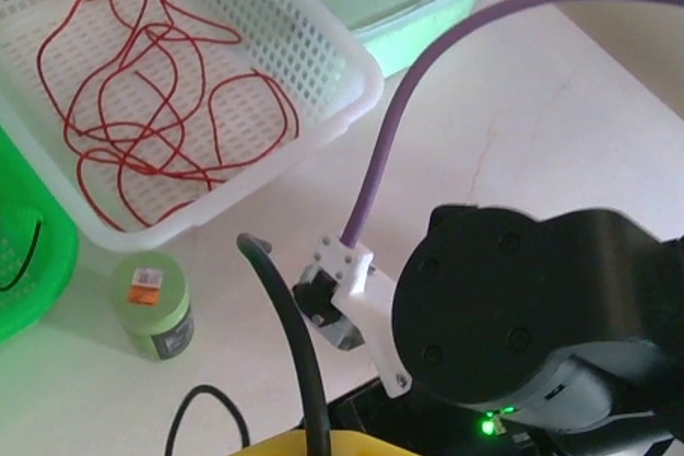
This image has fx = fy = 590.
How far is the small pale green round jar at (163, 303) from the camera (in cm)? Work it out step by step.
Real span ≈ 4.5 cm
Edge pixels: (118, 315), (189, 297)
Span in the image = sqrt((189 - 118)^2 + (315 - 297)^2) = 73 px
Depth = focal length * real span / span in the image = 590 * 4.5 / 73 = 36.4 cm
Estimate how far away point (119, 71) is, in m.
0.55
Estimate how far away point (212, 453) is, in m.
0.44
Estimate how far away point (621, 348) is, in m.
0.14
